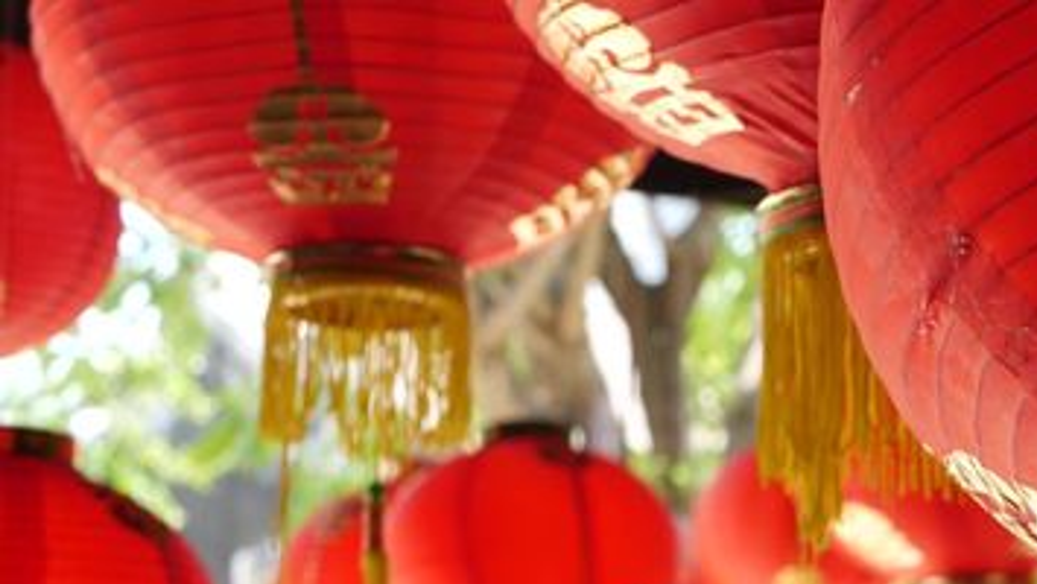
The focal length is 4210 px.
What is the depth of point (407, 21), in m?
2.815
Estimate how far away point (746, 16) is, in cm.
247.8
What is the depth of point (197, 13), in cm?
279.3
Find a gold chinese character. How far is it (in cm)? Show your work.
Pixel: (322, 147)
Edge pixels: (252, 115), (389, 176)
Apparent size = √((389 - 252)² + (176 - 115)²) = 150 px
True size ≈ 10.1 cm
Depth = focal length · true size / apparent size = 4210 · 10.1 / 150 = 283.5 cm
